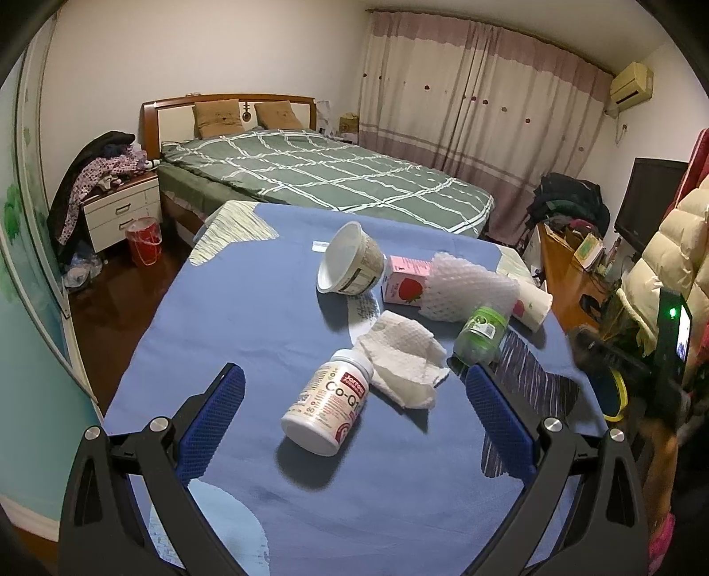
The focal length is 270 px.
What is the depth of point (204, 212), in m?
1.215
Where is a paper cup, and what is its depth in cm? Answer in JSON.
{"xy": [529, 305], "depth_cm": 34.2}
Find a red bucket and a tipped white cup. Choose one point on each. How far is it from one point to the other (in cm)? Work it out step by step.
Red bucket: pixel (144, 239), depth ≈ 131.2 cm
Tipped white cup: pixel (350, 265), depth ≈ 29.2 cm
Difference in the image plane ≈ 132.5 cm
Depth difference = 131.2 − 29.2 = 102.0 cm
Straight-line distance = √(difference in the image plane² + depth difference²) = √(132.5² + 102.0²) = 167.2 cm
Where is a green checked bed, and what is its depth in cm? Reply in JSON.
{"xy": [319, 173], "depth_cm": 147.4}
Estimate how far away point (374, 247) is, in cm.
31.7
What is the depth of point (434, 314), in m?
0.332
